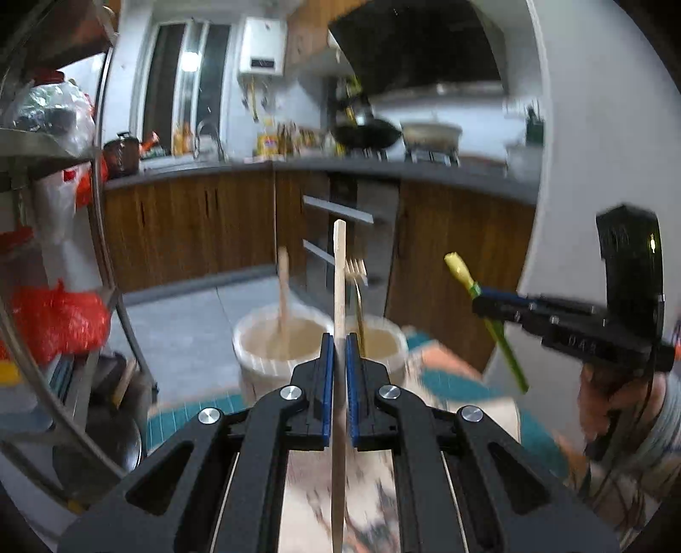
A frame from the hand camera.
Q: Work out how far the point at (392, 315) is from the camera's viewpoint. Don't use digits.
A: Eight hundred thirty-six millimetres
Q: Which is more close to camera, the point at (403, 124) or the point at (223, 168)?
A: The point at (403, 124)
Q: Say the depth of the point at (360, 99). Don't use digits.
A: One thousand three hundred eighty millimetres
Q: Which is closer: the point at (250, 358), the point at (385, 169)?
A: The point at (250, 358)
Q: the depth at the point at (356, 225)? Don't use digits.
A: Nine hundred thirteen millimetres
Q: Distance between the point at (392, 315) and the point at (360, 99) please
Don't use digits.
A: One thousand three hundred eighty-one millimetres
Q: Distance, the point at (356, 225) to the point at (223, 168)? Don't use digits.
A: Nine hundred thirty-two millimetres
